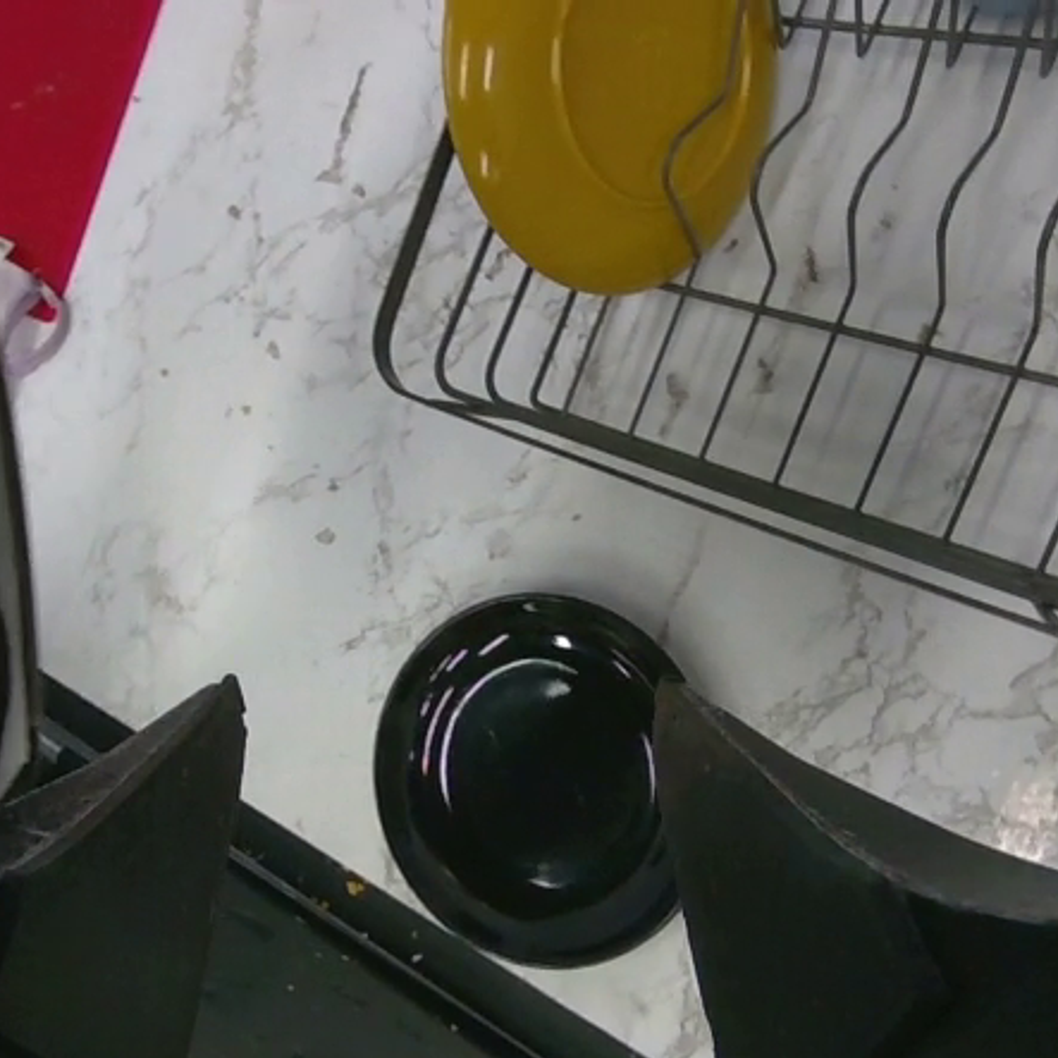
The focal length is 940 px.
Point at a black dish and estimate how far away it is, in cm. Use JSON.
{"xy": [514, 763], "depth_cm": 39.7}
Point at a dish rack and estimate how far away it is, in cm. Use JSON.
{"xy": [932, 368], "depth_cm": 34.1}
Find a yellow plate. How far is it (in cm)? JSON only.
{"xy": [571, 94], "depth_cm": 30.2}
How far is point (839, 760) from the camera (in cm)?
34.6
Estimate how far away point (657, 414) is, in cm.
38.7
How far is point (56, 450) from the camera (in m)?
0.548
